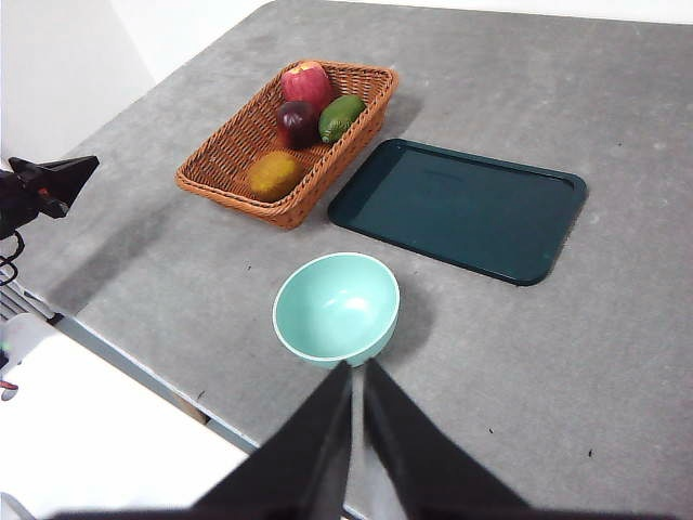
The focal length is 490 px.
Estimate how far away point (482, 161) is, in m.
0.60
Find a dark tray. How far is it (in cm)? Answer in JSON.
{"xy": [492, 217], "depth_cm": 54.5}
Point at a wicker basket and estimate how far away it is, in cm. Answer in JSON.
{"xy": [212, 172], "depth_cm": 65.9}
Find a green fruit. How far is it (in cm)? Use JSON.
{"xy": [344, 108], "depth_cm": 64.3}
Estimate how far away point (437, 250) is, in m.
0.53
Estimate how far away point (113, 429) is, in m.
0.48
